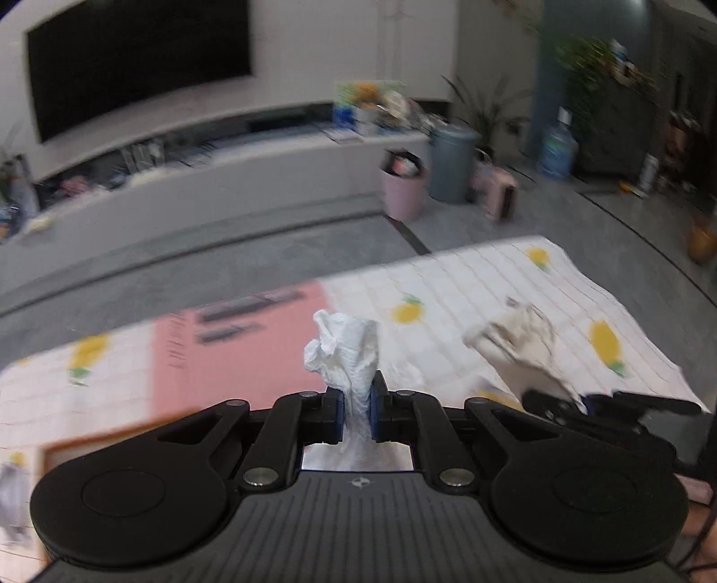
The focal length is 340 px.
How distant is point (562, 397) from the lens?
0.196 meters

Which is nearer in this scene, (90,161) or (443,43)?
(90,161)

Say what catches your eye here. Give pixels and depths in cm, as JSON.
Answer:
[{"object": "thin white crumpled cloth", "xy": [345, 354], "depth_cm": 12.4}, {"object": "pink printed sheet", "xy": [242, 340], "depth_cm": 43.0}]

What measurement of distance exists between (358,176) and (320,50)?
0.710 meters

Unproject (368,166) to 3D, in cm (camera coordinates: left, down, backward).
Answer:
(-4.0, -66.7, -159.4)

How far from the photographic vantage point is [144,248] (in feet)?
4.461

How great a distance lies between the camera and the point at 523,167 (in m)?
2.214

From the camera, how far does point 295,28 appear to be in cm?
121.1

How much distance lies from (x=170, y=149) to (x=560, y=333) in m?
1.780

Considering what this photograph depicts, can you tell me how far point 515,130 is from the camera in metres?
2.039

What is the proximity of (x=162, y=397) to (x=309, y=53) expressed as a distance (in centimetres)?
166.4

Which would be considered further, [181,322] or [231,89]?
[231,89]

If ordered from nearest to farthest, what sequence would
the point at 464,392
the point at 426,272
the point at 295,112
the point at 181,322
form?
the point at 464,392, the point at 181,322, the point at 426,272, the point at 295,112

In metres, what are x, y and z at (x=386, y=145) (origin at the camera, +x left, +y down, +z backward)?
(-0.134, -0.772, -1.549)

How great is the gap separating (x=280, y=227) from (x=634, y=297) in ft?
5.501

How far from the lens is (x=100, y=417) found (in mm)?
319

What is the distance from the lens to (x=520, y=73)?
1727mm

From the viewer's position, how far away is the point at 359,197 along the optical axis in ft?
5.512
